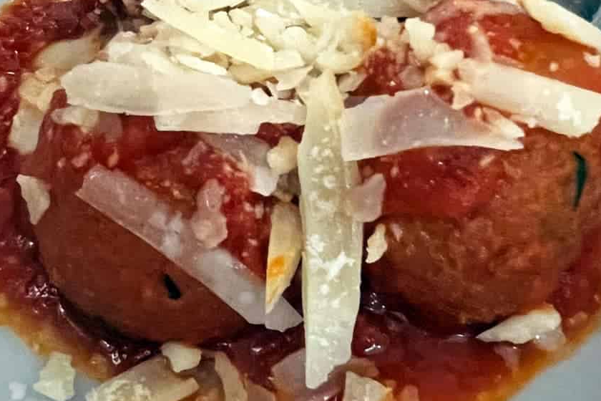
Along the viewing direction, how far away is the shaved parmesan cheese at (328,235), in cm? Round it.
approximately 19 cm
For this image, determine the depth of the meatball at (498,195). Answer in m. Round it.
approximately 0.19 m
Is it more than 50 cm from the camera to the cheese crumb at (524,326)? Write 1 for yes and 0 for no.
0
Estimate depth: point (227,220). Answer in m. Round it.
approximately 0.19 m
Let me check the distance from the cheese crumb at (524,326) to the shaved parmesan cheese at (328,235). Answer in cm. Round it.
approximately 4 cm
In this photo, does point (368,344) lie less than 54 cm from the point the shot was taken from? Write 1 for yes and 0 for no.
1
